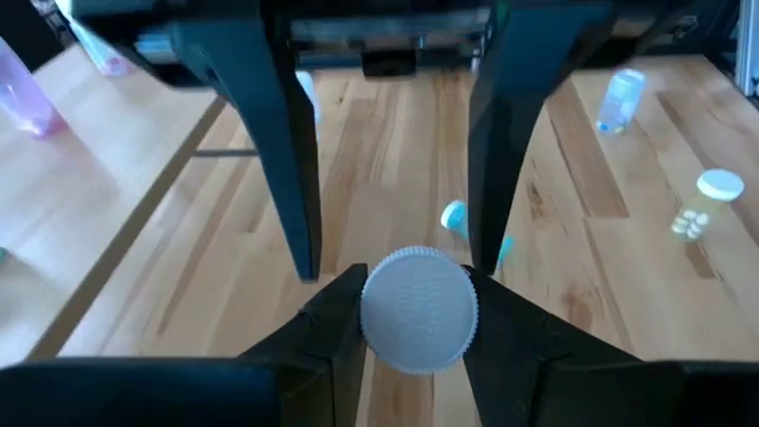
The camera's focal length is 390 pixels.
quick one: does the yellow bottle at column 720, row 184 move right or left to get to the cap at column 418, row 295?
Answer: left
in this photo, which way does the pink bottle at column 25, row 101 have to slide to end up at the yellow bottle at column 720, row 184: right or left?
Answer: right
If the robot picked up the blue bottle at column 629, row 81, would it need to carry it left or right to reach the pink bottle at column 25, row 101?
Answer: left
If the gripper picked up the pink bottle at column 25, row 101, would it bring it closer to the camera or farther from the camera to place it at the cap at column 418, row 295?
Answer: closer
